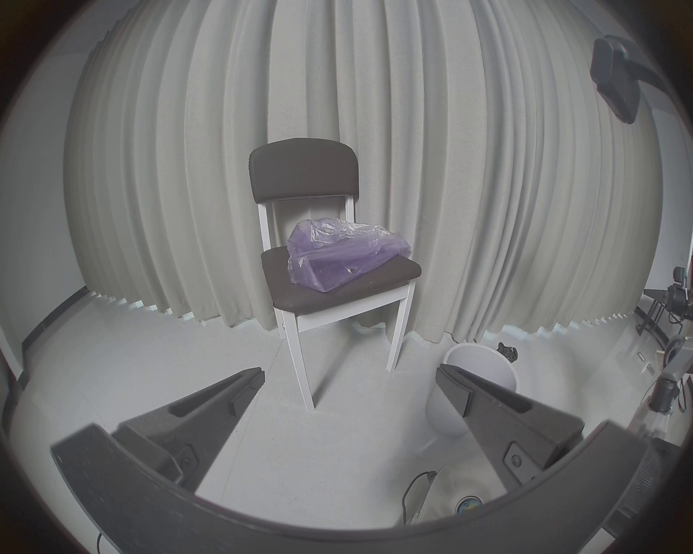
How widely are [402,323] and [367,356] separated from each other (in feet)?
0.89

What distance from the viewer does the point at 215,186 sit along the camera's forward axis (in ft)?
1.94

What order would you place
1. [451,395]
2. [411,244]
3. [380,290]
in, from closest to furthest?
[451,395], [380,290], [411,244]

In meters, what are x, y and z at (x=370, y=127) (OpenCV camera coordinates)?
(0.079, -0.492, 0.504)

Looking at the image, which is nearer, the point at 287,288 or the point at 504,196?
the point at 287,288

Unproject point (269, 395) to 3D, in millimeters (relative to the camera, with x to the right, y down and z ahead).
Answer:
(-274, 418, 563)

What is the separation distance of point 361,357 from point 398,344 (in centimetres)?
20.1

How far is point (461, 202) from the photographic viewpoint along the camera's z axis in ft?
1.78

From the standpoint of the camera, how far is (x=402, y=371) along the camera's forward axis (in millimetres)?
672

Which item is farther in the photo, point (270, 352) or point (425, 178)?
point (270, 352)

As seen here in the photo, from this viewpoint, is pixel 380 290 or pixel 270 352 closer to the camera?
pixel 380 290

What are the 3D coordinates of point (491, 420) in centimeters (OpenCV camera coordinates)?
(5.3, 5.3, 4.7)

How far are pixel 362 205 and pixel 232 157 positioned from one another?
495mm

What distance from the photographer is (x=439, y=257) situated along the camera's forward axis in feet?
2.19

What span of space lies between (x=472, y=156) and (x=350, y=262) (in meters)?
0.54

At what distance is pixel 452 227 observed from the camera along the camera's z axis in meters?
0.60

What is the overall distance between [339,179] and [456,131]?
17.47 inches

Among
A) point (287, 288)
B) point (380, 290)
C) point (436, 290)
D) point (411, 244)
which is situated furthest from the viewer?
point (436, 290)

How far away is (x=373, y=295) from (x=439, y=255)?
0.39m

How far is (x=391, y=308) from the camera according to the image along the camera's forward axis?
74.6cm

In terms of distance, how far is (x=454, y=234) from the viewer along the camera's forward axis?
597 millimetres

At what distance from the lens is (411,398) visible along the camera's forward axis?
0.57 m

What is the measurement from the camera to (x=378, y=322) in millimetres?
888
